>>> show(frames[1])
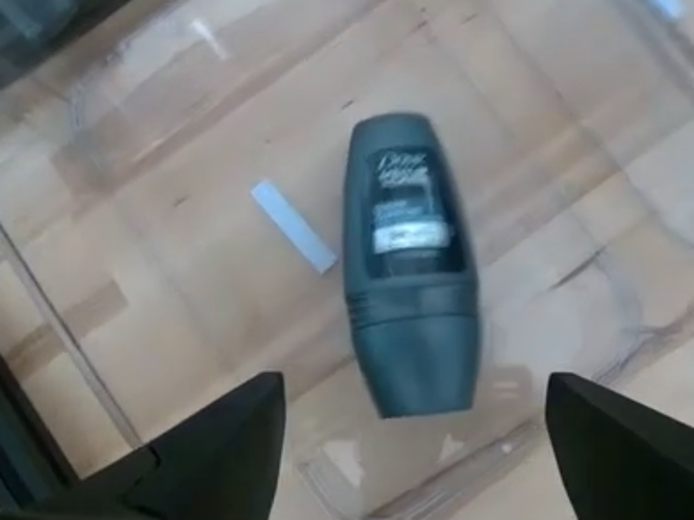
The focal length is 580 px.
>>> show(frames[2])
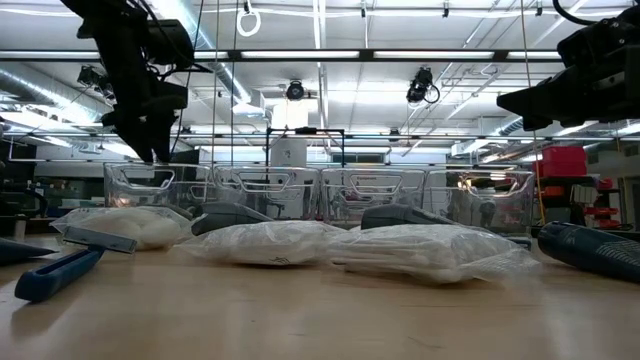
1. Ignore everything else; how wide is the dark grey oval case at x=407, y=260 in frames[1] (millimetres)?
From the image, the width of the dark grey oval case at x=407, y=260 in frames[1] is estimated at 44 mm.
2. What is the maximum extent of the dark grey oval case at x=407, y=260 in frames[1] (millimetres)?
The estimate for the length of the dark grey oval case at x=407, y=260 in frames[1] is 108 mm.
